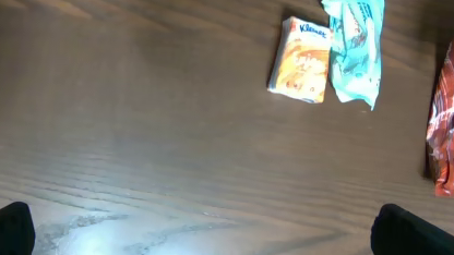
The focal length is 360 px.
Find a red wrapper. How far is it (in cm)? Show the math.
Location: (451, 136)
Edge pixels: (450, 196), (452, 42)
Size in the image = √((452 - 450)² + (196 - 42)²) = 154 px
Physical size ≈ 16.8 cm
Depth = focal length × physical size / size in the image = 360 × 16.8 / 154 = 39.3 cm
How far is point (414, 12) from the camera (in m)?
0.39
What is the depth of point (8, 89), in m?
0.33
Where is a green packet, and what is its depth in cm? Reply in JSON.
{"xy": [354, 5], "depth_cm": 33.6}
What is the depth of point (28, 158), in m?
0.33
